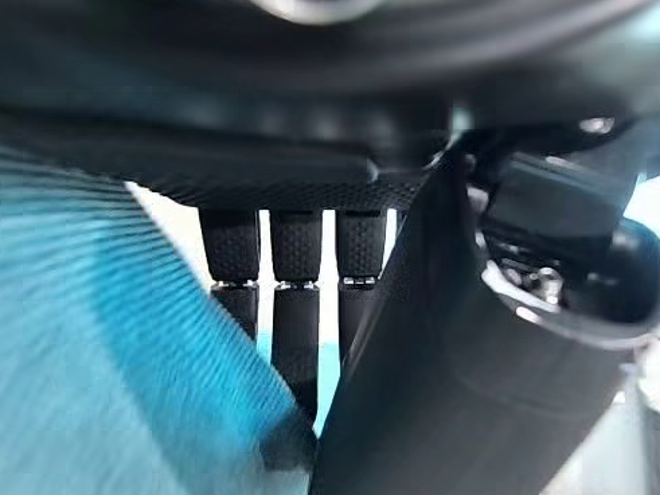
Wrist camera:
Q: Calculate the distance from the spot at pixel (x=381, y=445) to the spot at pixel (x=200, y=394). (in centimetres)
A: About 3.6cm apart.
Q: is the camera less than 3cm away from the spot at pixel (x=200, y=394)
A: no
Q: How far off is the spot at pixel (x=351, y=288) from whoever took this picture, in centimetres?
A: 13.1cm from the camera.
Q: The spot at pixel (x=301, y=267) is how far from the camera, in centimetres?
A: Close to 13.0cm.
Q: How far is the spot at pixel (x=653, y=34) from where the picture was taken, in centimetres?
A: Estimated at 4.6cm.
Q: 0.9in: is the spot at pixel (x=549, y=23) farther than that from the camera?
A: yes
